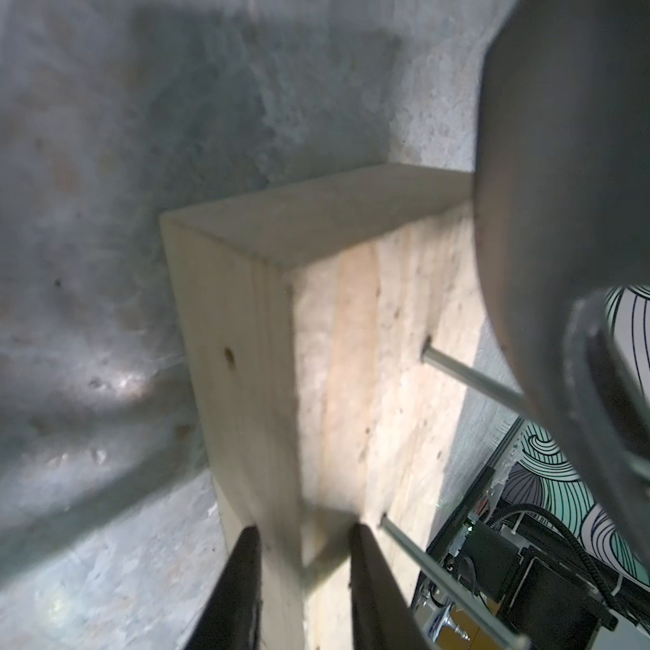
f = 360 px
Q: Homework: in the wrist camera image, how far above or below the gripper axis is the nail at (410, 548)? Tell me briefly.
A: Around 0.9 centimetres down, I think.
Q: Measure the sideways offset of the nail at (410, 548) from the jaws. Tell me briefly.
A: Something like 3.0 centimetres right.
Q: Depth to the nail at (410, 548), please. Tell me briefly.
A: I'd estimate 10.2 centimetres.
